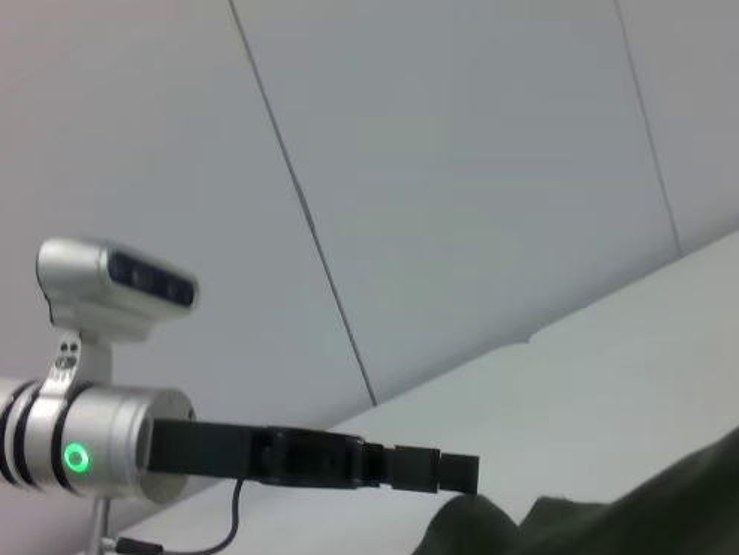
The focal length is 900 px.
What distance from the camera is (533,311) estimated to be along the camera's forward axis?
95.1 centimetres

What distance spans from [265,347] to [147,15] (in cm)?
31.5

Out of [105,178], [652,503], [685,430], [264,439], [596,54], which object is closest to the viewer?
[264,439]

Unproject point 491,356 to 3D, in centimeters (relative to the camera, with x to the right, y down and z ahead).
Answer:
(12.1, 7.9, 89.6)

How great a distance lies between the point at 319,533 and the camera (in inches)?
26.00

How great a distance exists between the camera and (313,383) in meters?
0.88

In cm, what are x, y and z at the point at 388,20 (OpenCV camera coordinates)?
(1.8, -24.1, 85.5)

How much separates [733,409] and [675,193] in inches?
16.52

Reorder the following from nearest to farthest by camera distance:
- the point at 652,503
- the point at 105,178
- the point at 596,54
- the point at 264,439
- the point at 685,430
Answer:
the point at 264,439 < the point at 652,503 < the point at 685,430 < the point at 105,178 < the point at 596,54

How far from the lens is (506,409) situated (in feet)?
2.48

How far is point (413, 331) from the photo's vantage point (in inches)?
35.82

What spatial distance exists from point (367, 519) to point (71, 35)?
1.528 feet

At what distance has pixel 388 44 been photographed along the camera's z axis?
0.86 meters

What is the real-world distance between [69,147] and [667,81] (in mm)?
609

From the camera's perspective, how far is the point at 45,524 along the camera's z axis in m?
0.81

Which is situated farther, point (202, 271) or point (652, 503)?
point (202, 271)

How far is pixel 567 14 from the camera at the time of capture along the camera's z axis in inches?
36.09

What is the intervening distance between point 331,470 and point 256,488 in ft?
1.27

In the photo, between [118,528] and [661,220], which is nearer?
[118,528]

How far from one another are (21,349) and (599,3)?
64.6 cm

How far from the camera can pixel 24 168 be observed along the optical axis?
2.520ft

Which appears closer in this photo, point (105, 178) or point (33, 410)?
point (33, 410)

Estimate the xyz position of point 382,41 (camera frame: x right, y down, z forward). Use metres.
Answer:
(0.012, -0.222, 0.857)
